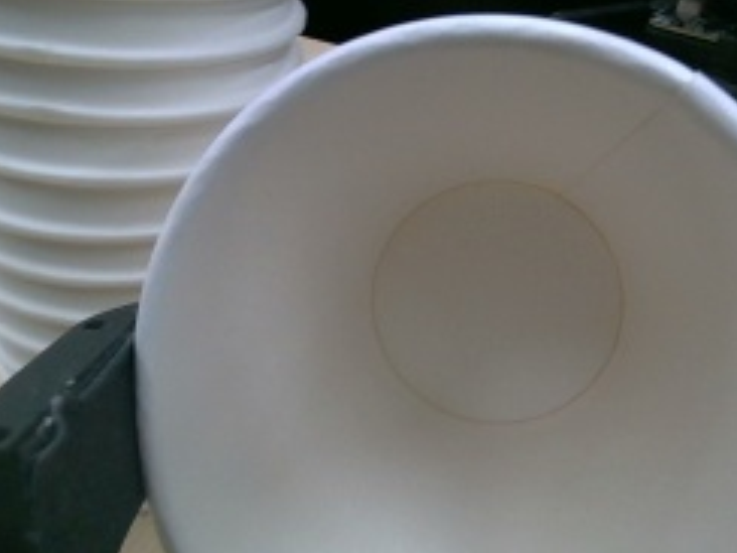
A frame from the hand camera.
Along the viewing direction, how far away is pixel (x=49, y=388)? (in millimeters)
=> approximately 70 millimeters
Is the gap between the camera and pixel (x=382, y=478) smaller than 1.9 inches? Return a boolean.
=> false
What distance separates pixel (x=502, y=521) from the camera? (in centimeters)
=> approximately 9.6 centimeters
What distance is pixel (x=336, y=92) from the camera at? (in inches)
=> approximately 2.9 inches
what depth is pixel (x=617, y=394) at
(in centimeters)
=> approximately 10.0 centimeters
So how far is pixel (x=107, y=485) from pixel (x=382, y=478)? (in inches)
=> approximately 1.6 inches
